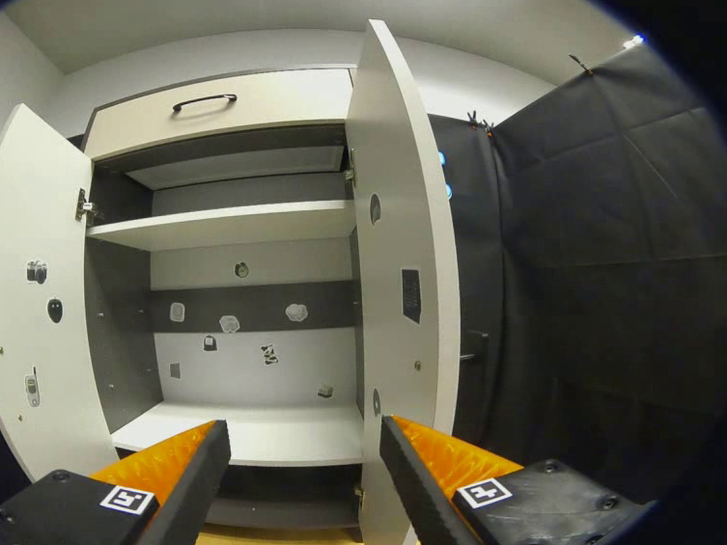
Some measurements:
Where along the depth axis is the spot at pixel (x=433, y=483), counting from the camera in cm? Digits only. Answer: 8.0
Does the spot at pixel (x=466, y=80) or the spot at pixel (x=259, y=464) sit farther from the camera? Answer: spot at pixel (x=466, y=80)
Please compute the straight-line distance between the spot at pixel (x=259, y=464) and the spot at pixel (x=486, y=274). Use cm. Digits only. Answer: 93.9
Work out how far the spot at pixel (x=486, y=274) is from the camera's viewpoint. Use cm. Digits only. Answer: 103.5
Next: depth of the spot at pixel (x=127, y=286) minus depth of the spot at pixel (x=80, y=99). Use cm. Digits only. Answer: -25.1
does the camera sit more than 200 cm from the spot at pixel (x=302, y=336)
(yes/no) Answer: No.
